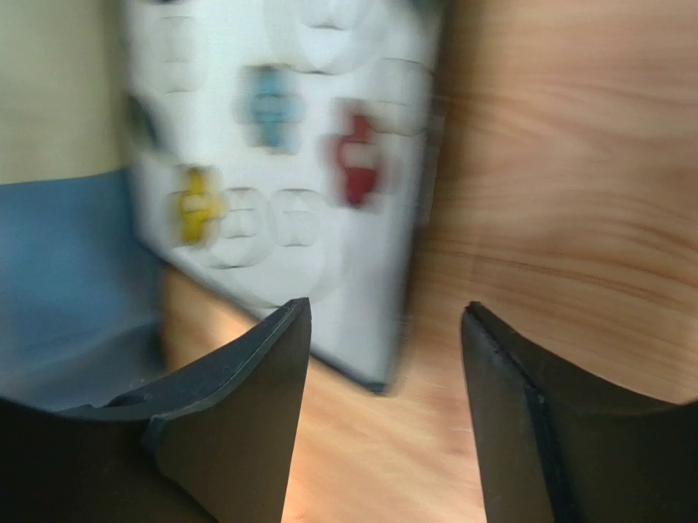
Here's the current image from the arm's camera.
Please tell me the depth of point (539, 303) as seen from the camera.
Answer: 5.2 in
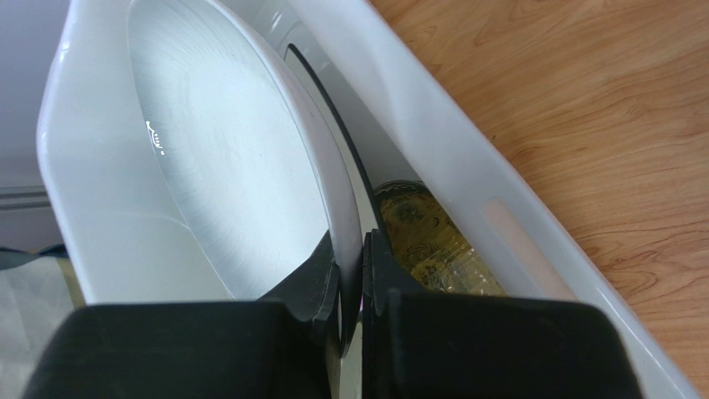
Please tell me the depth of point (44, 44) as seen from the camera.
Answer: 14.4 in
